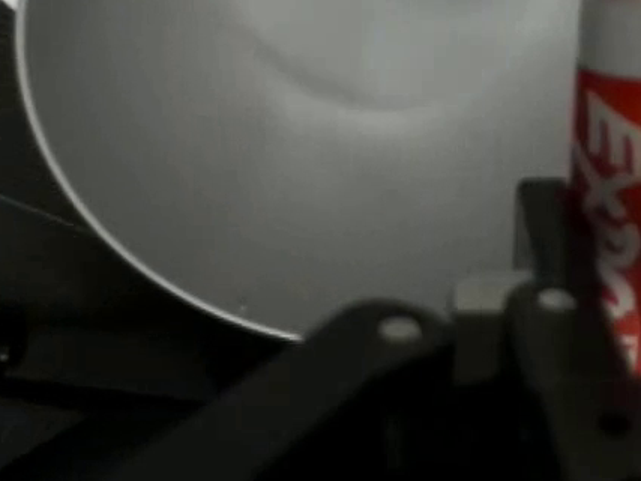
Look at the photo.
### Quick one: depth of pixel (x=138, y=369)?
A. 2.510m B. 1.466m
B.

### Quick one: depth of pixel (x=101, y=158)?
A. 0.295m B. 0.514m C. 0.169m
A.

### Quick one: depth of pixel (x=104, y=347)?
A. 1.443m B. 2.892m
A.

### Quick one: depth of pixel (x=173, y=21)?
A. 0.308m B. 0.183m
A.

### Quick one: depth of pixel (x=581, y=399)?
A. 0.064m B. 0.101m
B.

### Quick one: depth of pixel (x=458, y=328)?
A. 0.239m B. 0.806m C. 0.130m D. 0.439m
C.

